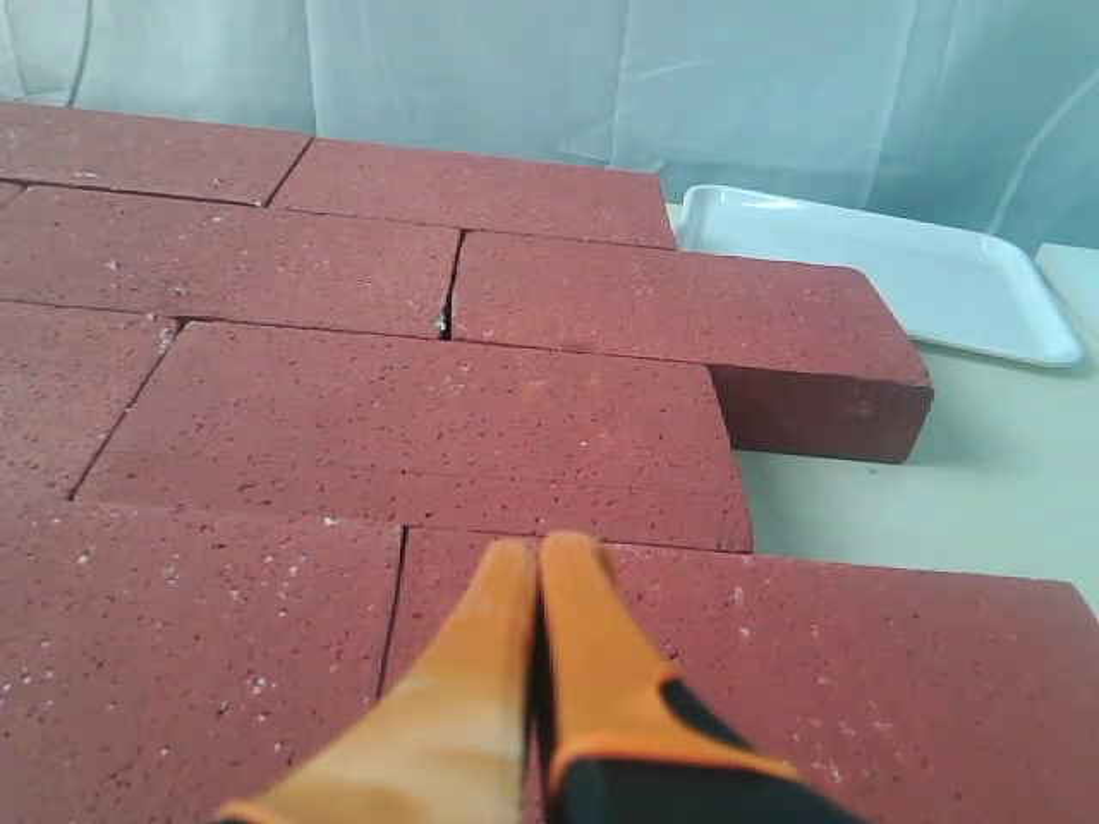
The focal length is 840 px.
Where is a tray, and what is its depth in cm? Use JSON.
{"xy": [893, 277], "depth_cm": 61.1}
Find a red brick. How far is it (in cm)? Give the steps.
Location: (431, 431)
Edge pixels: (132, 410), (733, 457)
Apparent size = √((733 - 132)² + (457 - 410)²) = 603 px
Actual size ≈ 23.6 cm
Depth = focal length · actual size / apparent size = 840 · 23.6 / 603 = 32.9 cm
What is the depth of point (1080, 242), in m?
0.723
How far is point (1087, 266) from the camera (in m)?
0.638
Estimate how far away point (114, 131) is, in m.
0.553
